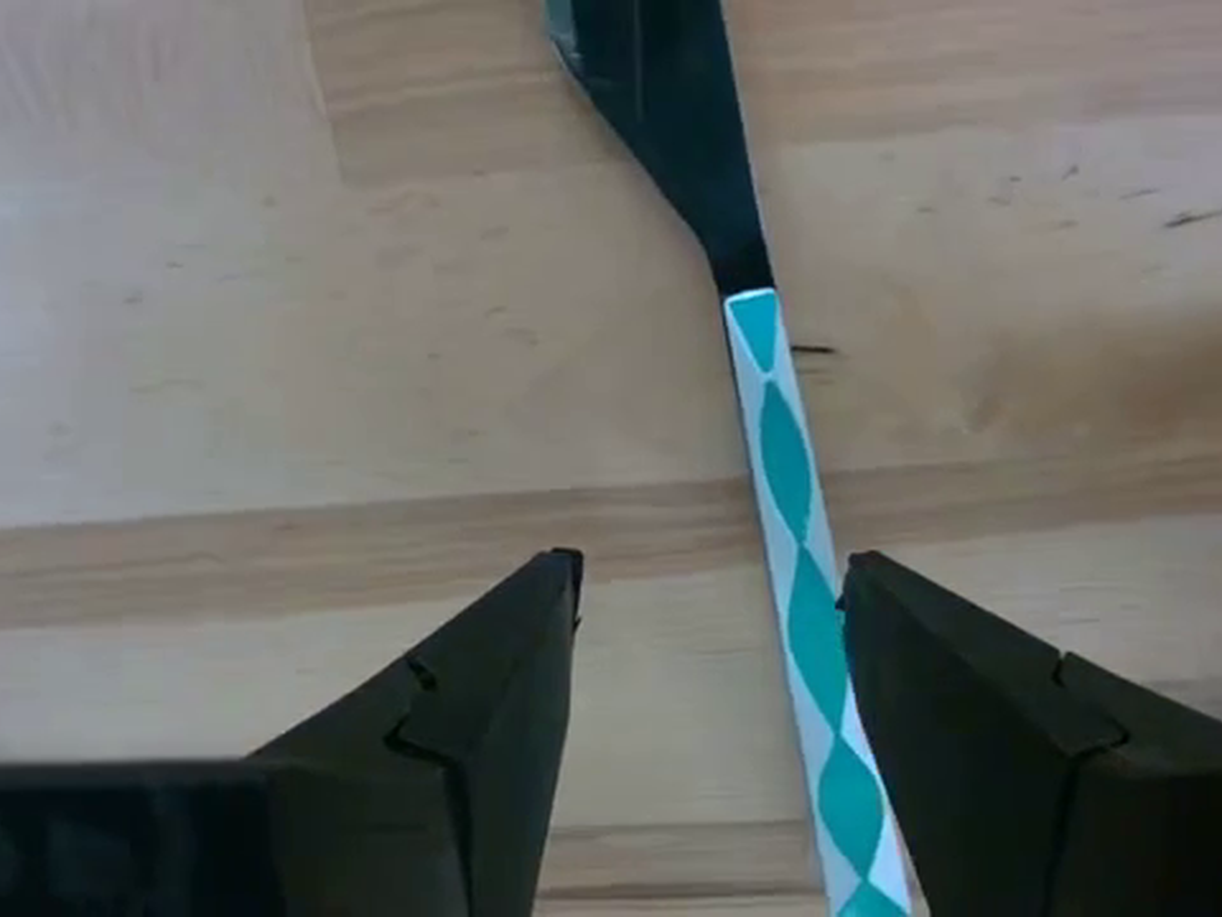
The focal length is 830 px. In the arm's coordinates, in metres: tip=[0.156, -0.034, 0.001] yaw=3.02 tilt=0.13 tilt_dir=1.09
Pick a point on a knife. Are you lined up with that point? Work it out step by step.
Knife: at (770, 383)
Going straight down, the gripper lands at: (724, 534)
Gap right in the image ≈ 0.005 m
Gap up in the image ≈ 0.028 m
Image right, in the arm's axes = (cos(yaw), sin(yaw)) = (cos(3.02), sin(3.02)) = (-0.993, 0.121)
Image up, in the arm's axes = (-sin(yaw), cos(yaw)) = (-0.121, -0.993)
Move = gap right * image right + gap up * image up = 0.005 * (-0.993, 0.121) + 0.028 * (-0.121, -0.993) = (-0.008, -0.027) m
Goal = tip + move = (0.156, -0.034) + (-0.008, -0.027) = (0.148, -0.061) m
Distance to move = sqrt((-0.008)^2 + (-0.027)^2) = 0.028 m
Lined up (within 0.02 m)? 0.028 >= 0.02, so no
